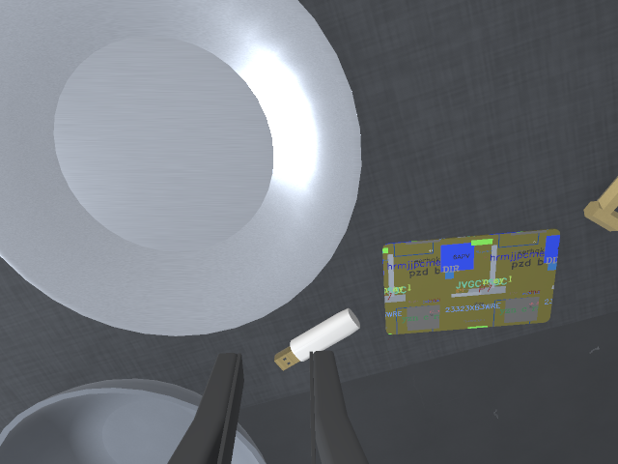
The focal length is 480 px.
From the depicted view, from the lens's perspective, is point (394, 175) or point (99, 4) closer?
point (99, 4)

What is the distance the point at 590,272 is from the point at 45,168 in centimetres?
26.6

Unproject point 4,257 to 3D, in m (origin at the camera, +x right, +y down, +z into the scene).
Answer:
(-0.138, 0.012, 0.216)

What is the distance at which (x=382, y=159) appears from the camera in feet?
0.717

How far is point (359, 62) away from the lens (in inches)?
7.93

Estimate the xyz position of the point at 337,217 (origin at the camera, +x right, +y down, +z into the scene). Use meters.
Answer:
(0.012, -0.006, 0.209)

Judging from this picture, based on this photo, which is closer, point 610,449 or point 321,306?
point 321,306

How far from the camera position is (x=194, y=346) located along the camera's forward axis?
0.261 metres

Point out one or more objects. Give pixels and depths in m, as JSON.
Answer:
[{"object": "plug", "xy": [318, 338], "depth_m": 0.247}, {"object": "card", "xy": [469, 281], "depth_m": 0.243}, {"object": "plate", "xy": [172, 157], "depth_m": 0.214}]

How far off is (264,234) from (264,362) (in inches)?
3.24

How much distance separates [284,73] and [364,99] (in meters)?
0.038

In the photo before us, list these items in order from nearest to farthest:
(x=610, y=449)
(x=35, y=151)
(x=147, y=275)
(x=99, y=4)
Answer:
(x=99, y=4) < (x=35, y=151) < (x=147, y=275) < (x=610, y=449)

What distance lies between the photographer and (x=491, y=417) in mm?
281

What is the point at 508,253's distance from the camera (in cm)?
23.6

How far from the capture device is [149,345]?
261 millimetres

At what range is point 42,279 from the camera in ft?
0.727

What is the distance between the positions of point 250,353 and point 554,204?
172 mm

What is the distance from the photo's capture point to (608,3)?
0.630ft
